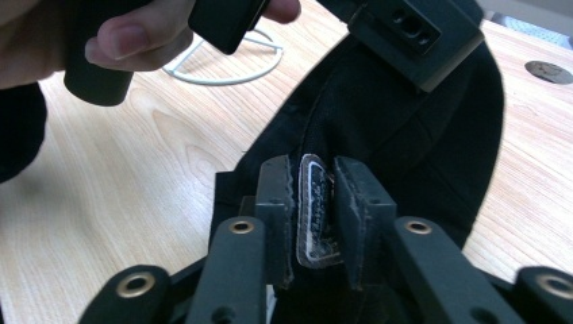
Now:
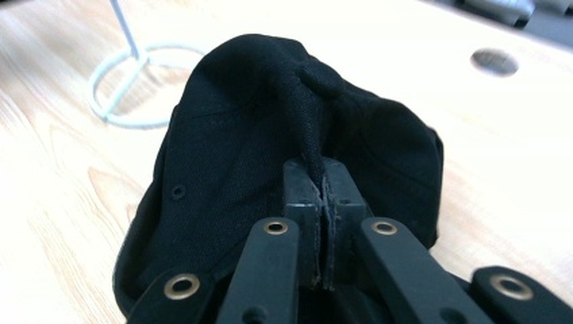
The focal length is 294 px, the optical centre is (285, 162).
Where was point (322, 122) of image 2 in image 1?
moved
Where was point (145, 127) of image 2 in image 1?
[206, 84]
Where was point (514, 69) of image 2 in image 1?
[568, 81]
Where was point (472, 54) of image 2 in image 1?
[524, 65]
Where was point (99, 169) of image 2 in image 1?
[162, 112]
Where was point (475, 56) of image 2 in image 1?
[527, 66]
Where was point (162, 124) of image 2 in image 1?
[223, 84]
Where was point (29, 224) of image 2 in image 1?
[96, 146]
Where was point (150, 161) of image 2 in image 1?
[209, 111]
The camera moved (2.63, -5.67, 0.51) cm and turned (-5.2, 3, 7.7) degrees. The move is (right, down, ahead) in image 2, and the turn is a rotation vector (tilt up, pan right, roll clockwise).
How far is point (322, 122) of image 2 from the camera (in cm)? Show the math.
Match in image 1: it moved, so can't triangulate
Estimated depth: about 11.9 cm
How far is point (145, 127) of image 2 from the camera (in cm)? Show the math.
Match in image 1: (206, 84)
Lens distortion: small
Corrected for the turn = (206, 84) rotated by (5.2, -3, -7.7) degrees = (175, 66)
Parallax in y = 66 - 127 = -61 px
Pixels from centre = 66 - 162 = -96 px
Depth = (focal length * move down - pixels from centre * move ahead) / parallax = (294 * (-5.67) - (-96) * 0.51) / (-61) = (-1666.98 - (-48.96)) / (-61) = -1618.02 / (-61) = 26.5 cm
